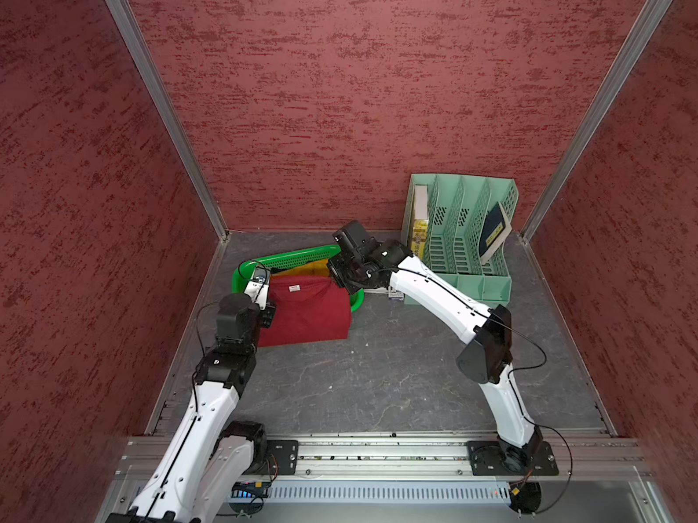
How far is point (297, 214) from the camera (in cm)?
120.7
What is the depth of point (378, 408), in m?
0.83
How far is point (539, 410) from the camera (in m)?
0.83
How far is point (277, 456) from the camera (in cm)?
74.7
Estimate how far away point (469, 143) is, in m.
0.98
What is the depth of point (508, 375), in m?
0.59
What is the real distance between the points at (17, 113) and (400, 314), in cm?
93.7
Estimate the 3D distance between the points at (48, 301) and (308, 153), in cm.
71.9
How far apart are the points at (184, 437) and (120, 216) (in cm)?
55.3
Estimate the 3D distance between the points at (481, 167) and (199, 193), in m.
0.95
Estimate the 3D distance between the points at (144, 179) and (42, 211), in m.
0.30
